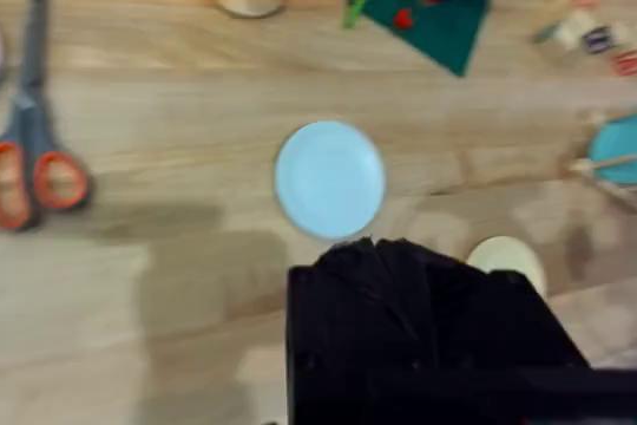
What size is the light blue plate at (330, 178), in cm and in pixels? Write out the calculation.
True size ≈ 11.6 cm
Edges: (330, 122), (330, 239)
Size in pixels = 239 - 122 = 117 px
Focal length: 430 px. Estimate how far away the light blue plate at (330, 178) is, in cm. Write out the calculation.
Depth = focal length × true size / size in pixels = 430 × 11.6 / 117 = 42.6 cm
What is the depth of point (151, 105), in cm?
38.1
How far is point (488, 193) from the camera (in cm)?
49.2
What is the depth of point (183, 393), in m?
0.36
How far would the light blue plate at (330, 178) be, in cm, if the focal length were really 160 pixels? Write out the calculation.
Depth = focal length × true size / size in pixels = 160 × 11.6 / 117 = 15.9 cm
